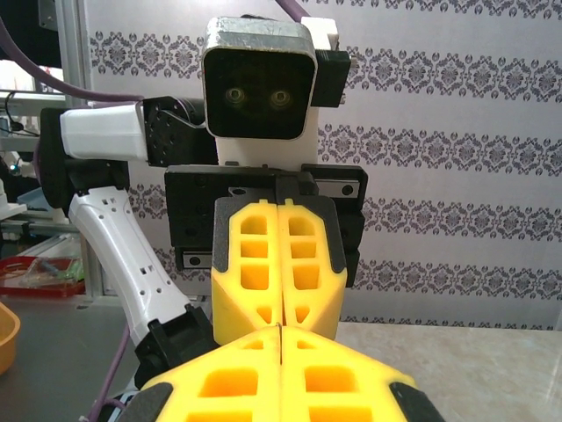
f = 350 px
Prompt: the surface at (195, 127) vs the surface at (296, 60), which is further away
Reply in plain English.
Response: the surface at (195, 127)

Prompt: i need the depth for the surface at (470, 156)
Measure in m. Reply in plain English.
Response: 0.658 metres, roughly.

Prompt: How far is the surface at (157, 290) from where the picture was taken? Measure in m. Reply in plain English.
Response: Looks like 0.403 metres.

Prompt: I need the actual distance from the surface at (296, 60) to the surface at (329, 134), not the on-screen one. Measure in m. Reply in plain English.
Response: That's roughly 0.536 metres.

Prompt: Which is farther out, the surface at (5, 201) or the surface at (329, 134)? Reply in plain English.
Response: The surface at (5, 201) is deeper.

Prompt: Give me the range from the camera to the surface at (68, 272). Measure in m. Reply in plain English.
Response: It's about 0.744 metres away.

